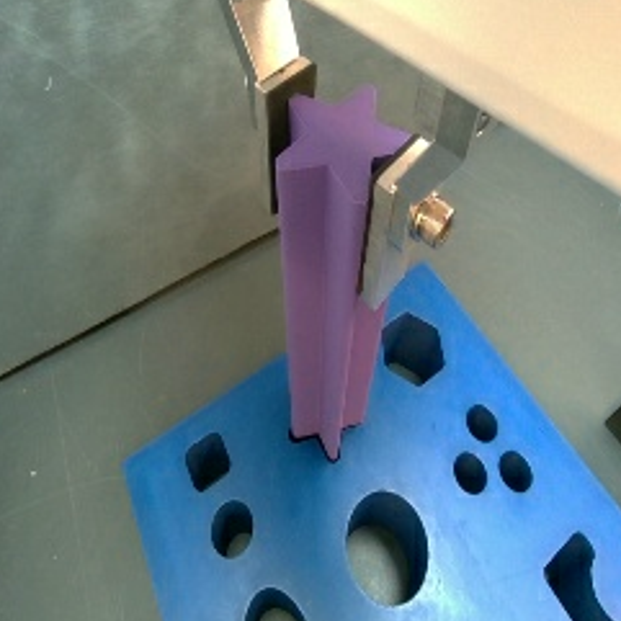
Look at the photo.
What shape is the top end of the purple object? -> The top end is shaped like a star.
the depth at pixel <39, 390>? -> About 30.0 cm from the camera.
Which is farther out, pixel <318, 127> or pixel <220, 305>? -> Pixel <220, 305> is farther.
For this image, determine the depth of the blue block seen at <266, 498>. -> It's 21.8 cm away.
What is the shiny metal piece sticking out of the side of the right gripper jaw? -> It is a bolt.
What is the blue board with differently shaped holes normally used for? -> Fitting matching shapes into holes
